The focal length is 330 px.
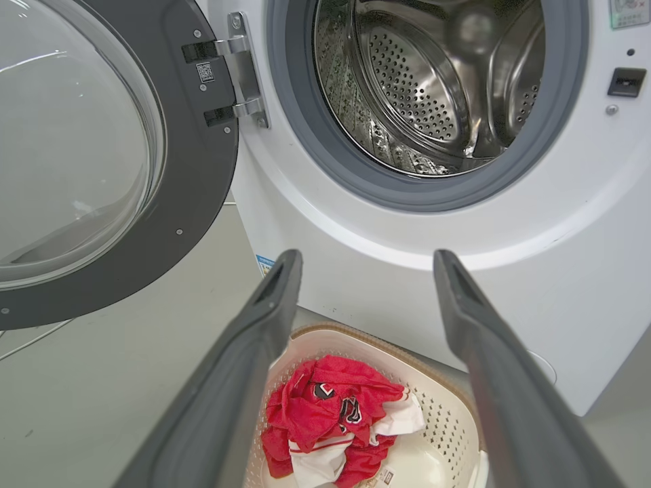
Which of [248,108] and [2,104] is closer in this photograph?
[2,104]

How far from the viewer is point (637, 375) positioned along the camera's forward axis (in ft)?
1.678

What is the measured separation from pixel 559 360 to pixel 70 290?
0.632 metres

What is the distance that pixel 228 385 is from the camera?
0.232ft

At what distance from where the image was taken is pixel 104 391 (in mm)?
675

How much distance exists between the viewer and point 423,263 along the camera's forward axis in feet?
1.502

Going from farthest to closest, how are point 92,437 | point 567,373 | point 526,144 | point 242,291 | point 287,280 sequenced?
1. point 242,291
2. point 92,437
3. point 567,373
4. point 526,144
5. point 287,280

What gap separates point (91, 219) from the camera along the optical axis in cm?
41.4

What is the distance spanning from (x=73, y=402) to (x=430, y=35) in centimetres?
97.9

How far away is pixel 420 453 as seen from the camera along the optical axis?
48.0 centimetres

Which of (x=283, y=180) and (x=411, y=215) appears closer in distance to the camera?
(x=411, y=215)

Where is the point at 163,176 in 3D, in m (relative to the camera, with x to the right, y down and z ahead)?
(-0.194, -0.081, 0.425)

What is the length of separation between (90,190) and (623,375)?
82.9 cm

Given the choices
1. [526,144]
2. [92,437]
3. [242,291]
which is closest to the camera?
[526,144]

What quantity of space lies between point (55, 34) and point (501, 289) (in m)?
0.536

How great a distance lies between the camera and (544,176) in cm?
31.7

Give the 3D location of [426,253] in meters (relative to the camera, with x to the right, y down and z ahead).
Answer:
(0.139, 0.014, 0.456)

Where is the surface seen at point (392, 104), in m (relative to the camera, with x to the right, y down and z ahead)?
(0.152, -0.323, 0.761)

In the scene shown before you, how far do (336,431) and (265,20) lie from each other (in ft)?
1.734

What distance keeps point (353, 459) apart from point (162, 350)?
46.8 cm

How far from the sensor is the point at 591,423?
0.472 m

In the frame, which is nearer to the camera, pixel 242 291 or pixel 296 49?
pixel 296 49

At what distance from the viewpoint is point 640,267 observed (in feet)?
0.959
